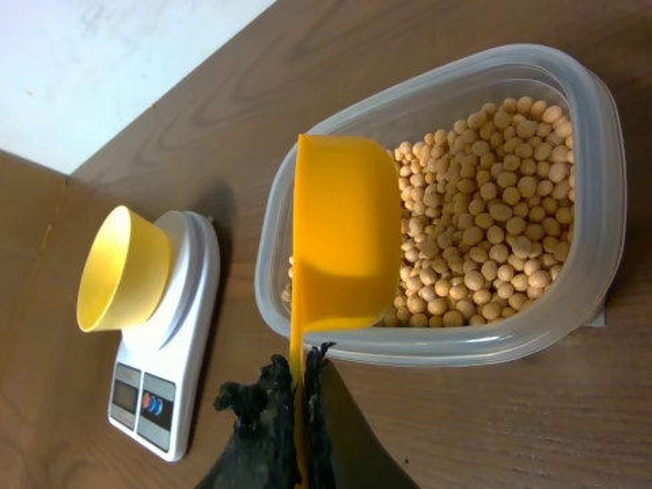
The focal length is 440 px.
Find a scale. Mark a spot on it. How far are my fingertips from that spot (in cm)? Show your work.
Where the fingertips would meet: at (285, 404), depth ≈ 9.5 cm
Scale: at (159, 357), depth ≈ 39.7 cm
Ahead = object depth − fingertip depth = 39.7 − 9.5 = 30.2 cm
Right of the fingertips ≈ -11.4 cm
Down from the fingertips ≈ 7.0 cm
Straight-line distance = √(ahead² + right² + down²) = √(30.2² + (-11.4)² + 7.0²) = 33.0 cm
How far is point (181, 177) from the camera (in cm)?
55.3
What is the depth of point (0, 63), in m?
0.711
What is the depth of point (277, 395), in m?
0.083
